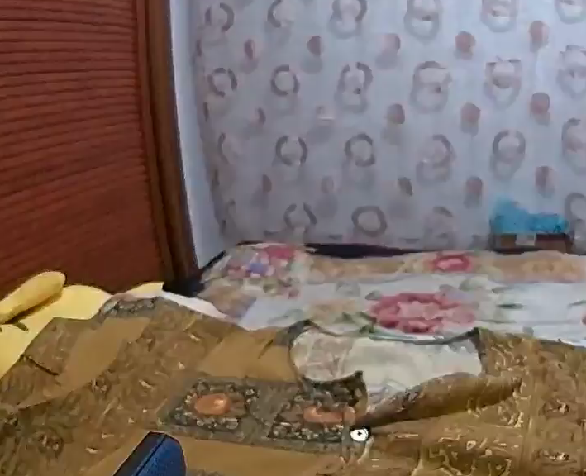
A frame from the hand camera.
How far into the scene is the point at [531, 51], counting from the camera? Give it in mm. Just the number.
1839
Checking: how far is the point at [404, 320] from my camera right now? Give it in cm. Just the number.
114.4
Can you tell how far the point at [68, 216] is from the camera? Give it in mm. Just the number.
1135
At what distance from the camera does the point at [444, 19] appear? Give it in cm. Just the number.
193.2
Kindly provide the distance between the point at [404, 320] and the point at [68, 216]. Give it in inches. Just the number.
32.9
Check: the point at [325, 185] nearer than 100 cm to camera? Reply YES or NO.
NO
